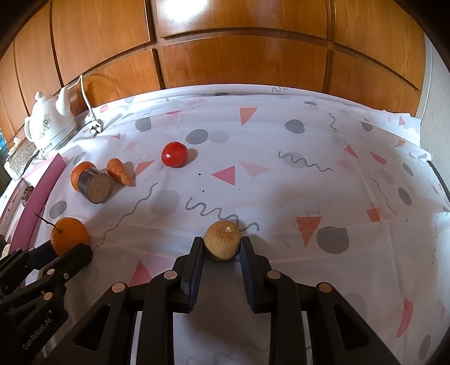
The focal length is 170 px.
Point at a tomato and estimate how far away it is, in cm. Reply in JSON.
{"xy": [174, 155], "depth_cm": 17.5}
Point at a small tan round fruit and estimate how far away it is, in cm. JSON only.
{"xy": [221, 238], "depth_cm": 10.9}
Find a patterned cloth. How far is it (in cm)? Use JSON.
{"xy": [332, 186], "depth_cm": 15.3}
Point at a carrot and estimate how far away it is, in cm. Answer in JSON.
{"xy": [114, 168], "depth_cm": 17.0}
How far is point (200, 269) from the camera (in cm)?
9.8
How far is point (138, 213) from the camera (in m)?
0.146
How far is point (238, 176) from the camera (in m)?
0.171
